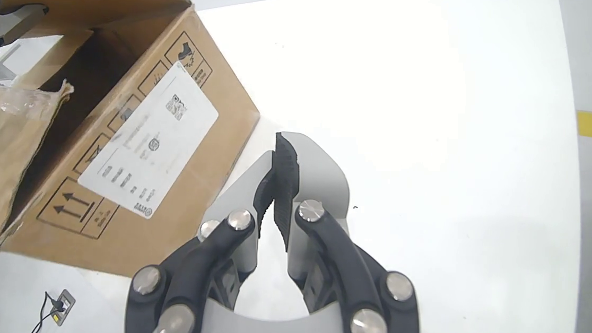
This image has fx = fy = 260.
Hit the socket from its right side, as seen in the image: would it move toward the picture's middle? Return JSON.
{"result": "no"}
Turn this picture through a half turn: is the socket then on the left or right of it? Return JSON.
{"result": "right"}
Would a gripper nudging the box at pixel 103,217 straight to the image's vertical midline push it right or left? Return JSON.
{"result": "right"}
